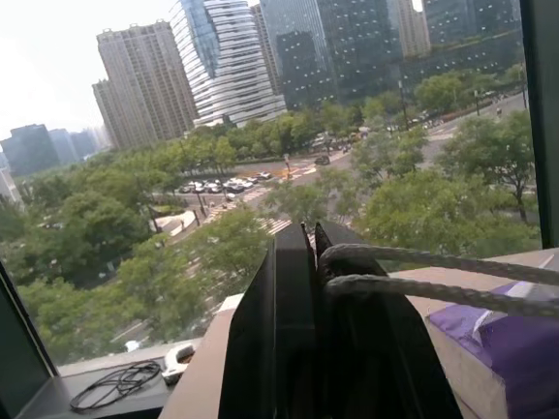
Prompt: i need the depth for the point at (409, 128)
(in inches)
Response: Looks like 36.7 in.

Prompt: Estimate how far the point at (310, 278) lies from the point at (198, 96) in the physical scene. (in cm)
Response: Looks like 92.0 cm.

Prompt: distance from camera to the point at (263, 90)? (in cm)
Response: About 90.6 cm from the camera.

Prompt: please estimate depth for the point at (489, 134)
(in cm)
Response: Looks like 92.2 cm.

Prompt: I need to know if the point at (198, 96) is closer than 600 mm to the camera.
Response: nope

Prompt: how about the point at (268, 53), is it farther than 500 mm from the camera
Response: yep

